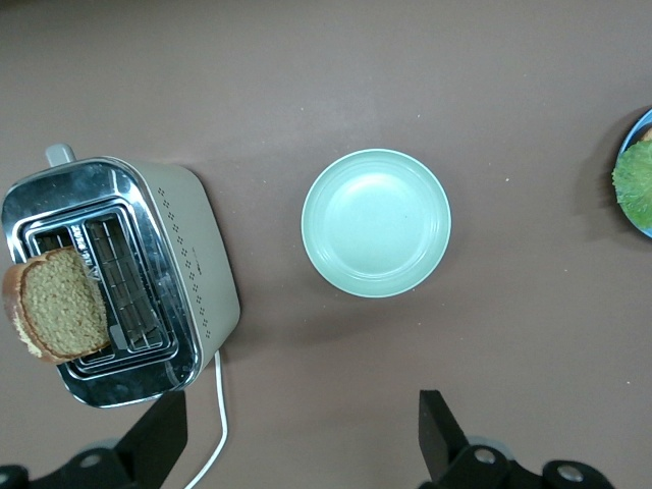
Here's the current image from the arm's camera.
Ignoring how they appear in the image, which is smaller: the bread slice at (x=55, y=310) or the mint-green plate at (x=377, y=211)? The bread slice.
Measured from the camera's view, what's the offset of the bread slice at (x=55, y=310) from the toaster at (x=139, y=219) in left/right, up/down and forward/back? [centimetres] 7.4 cm to the left, 8.5 cm down, 0.9 cm back.
The mint-green plate at (x=377, y=211) doesn't move. Which way, right or left, does the bread slice need to travel in the image to reach it? Right.
Ignoring horizontal offset, is the mint-green plate at (x=377, y=211) down or up from the bread slice in the frame? Up.
Relative to the camera, is the mint-green plate at (x=377, y=211) closer or farther than the toaster? Farther.
